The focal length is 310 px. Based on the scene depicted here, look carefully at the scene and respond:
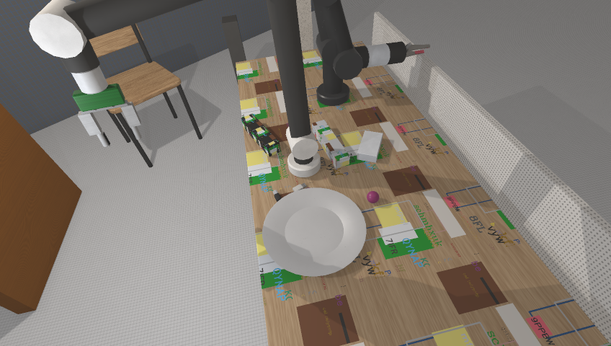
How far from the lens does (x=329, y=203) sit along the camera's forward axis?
81.2cm

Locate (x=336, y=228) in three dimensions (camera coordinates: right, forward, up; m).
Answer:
(0.078, 0.763, -0.136)

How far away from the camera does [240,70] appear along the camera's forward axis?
1.370 m

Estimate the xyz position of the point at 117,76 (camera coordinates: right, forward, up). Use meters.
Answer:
(-1.208, 1.978, 0.617)

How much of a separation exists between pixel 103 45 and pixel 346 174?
1822mm

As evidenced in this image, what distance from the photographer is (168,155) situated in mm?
2116

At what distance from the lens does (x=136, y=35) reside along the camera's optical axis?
1.949 m

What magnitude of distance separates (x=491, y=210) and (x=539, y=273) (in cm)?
16.9

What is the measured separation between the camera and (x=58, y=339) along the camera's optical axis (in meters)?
1.330

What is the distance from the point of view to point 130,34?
1929mm

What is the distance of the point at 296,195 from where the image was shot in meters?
0.830

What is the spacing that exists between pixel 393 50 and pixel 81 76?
2.870 feet

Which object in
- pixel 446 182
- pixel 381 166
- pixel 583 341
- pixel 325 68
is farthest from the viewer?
pixel 325 68

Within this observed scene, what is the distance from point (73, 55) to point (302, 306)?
63.8 cm

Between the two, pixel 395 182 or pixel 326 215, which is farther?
pixel 395 182

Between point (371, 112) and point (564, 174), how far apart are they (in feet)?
4.647

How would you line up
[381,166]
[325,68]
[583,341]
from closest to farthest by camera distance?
[583,341]
[381,166]
[325,68]

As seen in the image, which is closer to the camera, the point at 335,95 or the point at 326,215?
the point at 326,215

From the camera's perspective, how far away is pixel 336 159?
88.3 centimetres

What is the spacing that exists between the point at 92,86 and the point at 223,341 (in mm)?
1101

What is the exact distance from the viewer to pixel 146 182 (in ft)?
6.409

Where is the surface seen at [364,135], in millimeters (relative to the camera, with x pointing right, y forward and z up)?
(185, 962, 118)

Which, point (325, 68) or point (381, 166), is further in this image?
point (325, 68)
